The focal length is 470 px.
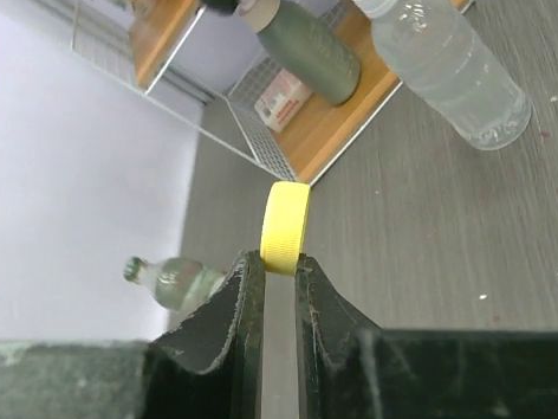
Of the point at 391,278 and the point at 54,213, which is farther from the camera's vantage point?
the point at 54,213

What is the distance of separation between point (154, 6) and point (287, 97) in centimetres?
21.2

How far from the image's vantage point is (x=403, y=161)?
19.76 inches

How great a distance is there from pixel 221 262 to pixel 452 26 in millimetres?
473

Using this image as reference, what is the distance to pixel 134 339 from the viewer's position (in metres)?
0.740

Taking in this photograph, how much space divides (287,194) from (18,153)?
2.308 feet

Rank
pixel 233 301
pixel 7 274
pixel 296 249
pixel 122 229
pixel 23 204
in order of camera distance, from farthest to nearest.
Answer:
pixel 122 229 > pixel 23 204 > pixel 7 274 > pixel 296 249 > pixel 233 301

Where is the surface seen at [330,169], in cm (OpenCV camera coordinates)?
(6.6, -5.0, 58.9)

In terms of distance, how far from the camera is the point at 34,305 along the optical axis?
65.8 centimetres

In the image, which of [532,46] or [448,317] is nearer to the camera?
[448,317]

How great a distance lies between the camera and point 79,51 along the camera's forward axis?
0.454m

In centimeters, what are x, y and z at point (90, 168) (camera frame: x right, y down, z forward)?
(-31.6, -6.8, 78.5)

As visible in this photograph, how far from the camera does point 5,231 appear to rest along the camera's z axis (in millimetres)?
664

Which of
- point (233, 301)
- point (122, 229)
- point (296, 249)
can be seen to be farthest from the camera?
point (122, 229)

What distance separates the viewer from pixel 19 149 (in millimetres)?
715

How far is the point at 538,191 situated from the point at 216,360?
1.279 feet

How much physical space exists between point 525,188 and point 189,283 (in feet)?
1.180

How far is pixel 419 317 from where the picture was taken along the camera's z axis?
41.8 cm

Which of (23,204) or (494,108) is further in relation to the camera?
(23,204)

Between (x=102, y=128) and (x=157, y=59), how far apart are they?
16.03 inches

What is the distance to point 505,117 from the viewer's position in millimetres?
394

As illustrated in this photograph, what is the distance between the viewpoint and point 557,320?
332mm

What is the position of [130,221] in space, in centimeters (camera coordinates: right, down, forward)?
(-25.4, 2.1, 80.2)
